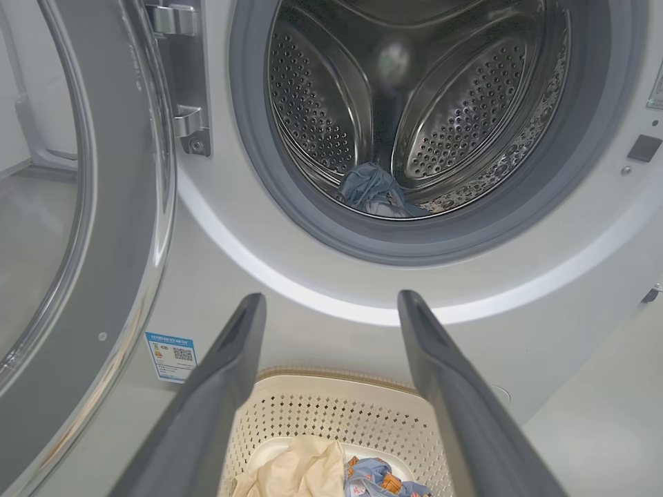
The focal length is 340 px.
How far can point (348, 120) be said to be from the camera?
1.939 ft

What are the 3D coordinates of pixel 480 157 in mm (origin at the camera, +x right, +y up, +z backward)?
(270, 166, -609)

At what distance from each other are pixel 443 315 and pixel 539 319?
106 millimetres

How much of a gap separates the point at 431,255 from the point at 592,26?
0.807ft

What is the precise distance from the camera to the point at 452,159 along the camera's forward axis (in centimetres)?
62.5

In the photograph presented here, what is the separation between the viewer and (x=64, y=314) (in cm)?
19.4

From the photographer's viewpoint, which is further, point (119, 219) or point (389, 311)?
point (389, 311)

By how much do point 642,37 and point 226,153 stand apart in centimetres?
35.2

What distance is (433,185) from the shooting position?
64.0 cm

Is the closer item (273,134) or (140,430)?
(273,134)

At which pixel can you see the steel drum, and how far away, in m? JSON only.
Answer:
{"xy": [437, 103], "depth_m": 0.577}

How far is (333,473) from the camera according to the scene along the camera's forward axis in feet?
1.415

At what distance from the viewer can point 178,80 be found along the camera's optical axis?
270mm

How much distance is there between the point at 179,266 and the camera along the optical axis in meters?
0.368

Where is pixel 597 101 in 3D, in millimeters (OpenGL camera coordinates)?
(227, 125, -279)

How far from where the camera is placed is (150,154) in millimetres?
154

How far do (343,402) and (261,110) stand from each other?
1.188 feet
